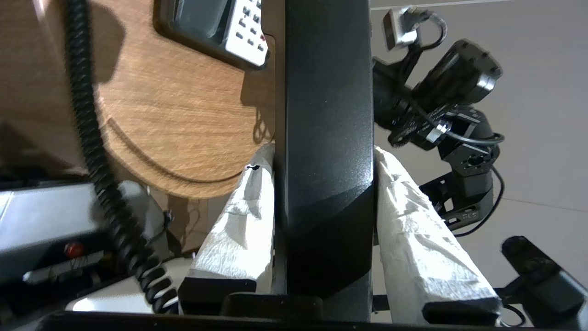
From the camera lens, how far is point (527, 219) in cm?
79.1

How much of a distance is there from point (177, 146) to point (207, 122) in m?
0.052

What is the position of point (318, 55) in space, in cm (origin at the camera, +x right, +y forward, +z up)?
(0.8, 9.7, 3.7)

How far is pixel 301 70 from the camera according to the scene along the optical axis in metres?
0.096

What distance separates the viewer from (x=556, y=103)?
0.771 meters

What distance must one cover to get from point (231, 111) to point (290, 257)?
13.29 inches

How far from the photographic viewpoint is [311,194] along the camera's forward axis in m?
0.095

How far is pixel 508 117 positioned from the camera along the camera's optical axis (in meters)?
0.814

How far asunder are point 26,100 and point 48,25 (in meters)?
0.096

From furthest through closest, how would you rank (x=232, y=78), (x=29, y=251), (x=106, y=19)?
(x=29, y=251)
(x=232, y=78)
(x=106, y=19)

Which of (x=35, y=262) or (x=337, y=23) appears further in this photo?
(x=35, y=262)

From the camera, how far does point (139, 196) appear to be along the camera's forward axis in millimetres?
723

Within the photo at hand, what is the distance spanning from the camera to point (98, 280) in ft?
2.290

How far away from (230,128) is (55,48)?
8.42 inches

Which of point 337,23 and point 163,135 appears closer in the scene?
point 337,23

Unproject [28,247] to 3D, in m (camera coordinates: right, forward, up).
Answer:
(-0.484, 0.542, -0.139)

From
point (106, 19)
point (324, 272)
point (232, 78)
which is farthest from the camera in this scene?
point (232, 78)

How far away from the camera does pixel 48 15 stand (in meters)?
0.203

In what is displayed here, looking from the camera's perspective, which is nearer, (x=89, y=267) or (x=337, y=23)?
(x=337, y=23)

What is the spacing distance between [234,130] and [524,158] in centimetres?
79.8

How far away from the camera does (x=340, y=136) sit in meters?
0.096

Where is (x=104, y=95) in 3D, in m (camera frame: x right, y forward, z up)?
(-0.166, 0.260, 0.066)

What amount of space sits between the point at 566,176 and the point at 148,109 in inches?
37.81
